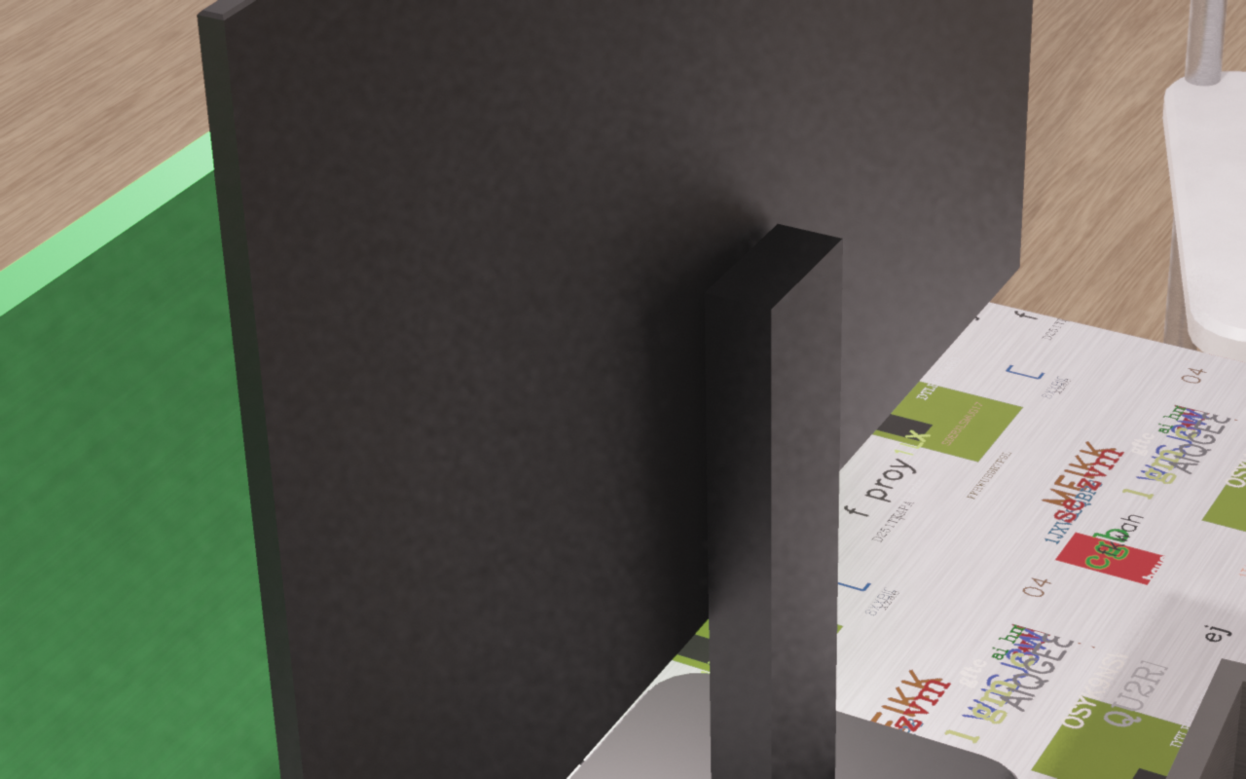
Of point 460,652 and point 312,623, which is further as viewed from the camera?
point 460,652

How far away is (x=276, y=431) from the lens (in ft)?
2.484

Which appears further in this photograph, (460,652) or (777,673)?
(777,673)

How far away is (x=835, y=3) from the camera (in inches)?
39.99

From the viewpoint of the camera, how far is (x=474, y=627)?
882 mm

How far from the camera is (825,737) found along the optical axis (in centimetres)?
110.2

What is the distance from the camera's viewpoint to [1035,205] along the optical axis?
10.128ft

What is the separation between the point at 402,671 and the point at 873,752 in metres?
0.387

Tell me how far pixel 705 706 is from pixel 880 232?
0.765ft

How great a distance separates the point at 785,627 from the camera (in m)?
1.038

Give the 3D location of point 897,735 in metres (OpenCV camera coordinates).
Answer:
(0.113, 0.142, 1.200)

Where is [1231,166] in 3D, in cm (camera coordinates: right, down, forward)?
(44.8, -16.4, 214.4)

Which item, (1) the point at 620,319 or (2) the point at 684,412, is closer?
(1) the point at 620,319

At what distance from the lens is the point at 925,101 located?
1114 mm

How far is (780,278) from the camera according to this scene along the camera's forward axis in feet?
3.207

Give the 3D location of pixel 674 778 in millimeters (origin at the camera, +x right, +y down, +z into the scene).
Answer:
(21, 157, 1180)

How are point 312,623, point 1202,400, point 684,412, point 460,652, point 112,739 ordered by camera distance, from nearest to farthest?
point 312,623 → point 460,652 → point 684,412 → point 112,739 → point 1202,400

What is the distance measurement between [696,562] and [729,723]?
7.2cm

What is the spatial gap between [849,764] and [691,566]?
20.1cm

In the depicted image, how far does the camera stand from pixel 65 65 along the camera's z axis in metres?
3.459

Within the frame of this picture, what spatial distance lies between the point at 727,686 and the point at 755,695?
1.1 cm

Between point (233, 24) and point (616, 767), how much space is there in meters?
0.553

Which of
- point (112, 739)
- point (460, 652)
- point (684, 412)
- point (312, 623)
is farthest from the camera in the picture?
point (112, 739)
